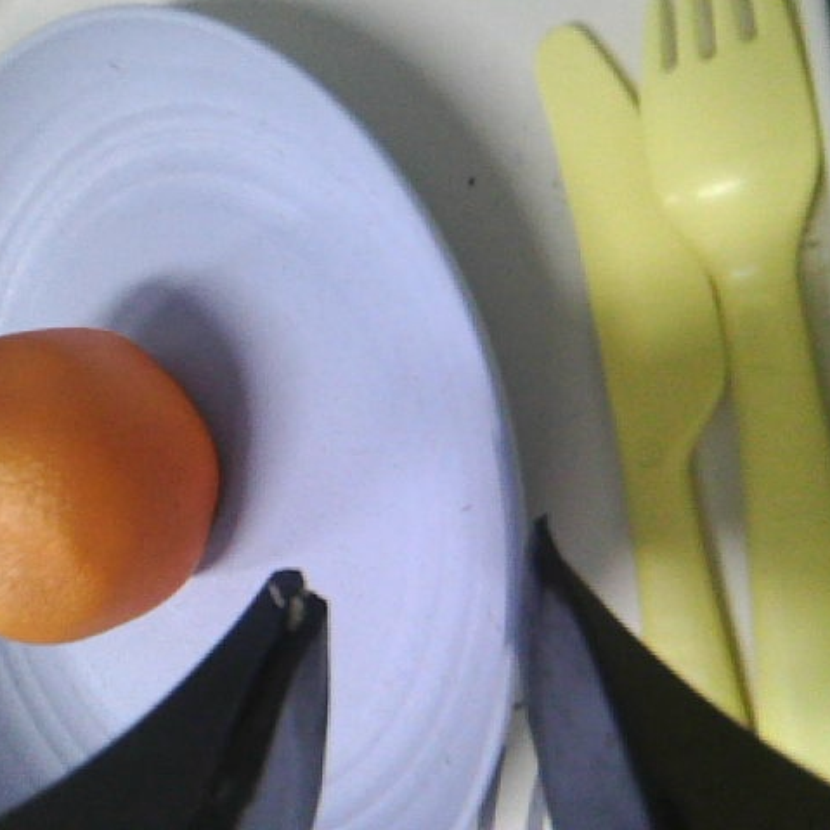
If a crop mistakenly cut the orange at [54, 482] out of the photo, which half was removed, right or left?
A: left
B: right
A
With columns numbered from the right edge, is the column shift that would bring the orange at [54, 482] to the centre negative or positive?
A: negative
B: positive
A
To move the plate at [148, 179] farther from the middle of the picture, which way would it have to go, left or right?
A: right
B: left
B
